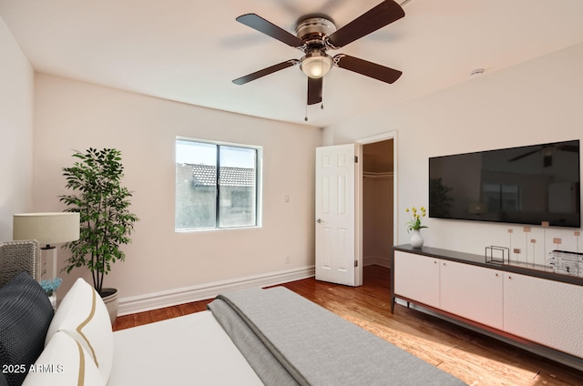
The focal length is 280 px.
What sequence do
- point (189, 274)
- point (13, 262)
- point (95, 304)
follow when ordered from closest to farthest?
1. point (95, 304)
2. point (13, 262)
3. point (189, 274)

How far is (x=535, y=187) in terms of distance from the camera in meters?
2.30

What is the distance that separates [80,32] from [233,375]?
244cm

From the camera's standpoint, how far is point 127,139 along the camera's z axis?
121 inches

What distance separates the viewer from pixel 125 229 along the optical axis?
2.63 meters

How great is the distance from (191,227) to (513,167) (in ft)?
11.6

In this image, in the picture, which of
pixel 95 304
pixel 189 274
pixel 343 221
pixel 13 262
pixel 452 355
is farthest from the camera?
pixel 343 221

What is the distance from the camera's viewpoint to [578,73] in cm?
212

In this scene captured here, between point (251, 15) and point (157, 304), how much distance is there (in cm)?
316

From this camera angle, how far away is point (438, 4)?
5.47 feet

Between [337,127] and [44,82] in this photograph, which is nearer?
[44,82]

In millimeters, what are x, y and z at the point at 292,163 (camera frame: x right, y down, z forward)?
(22, -467, 4344)

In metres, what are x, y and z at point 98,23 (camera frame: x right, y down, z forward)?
(-1.31, -1.15, 1.87)

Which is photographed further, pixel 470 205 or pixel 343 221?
pixel 343 221

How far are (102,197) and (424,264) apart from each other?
3.18m

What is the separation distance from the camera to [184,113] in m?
3.43

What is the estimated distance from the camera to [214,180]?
3.76m

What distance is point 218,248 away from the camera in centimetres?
365

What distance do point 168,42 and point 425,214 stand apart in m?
3.03

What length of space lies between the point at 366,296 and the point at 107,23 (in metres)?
3.73

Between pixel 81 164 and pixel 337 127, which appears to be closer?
pixel 81 164

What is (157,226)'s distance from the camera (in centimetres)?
325

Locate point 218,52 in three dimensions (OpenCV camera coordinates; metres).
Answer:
(-0.59, -1.14, 2.23)
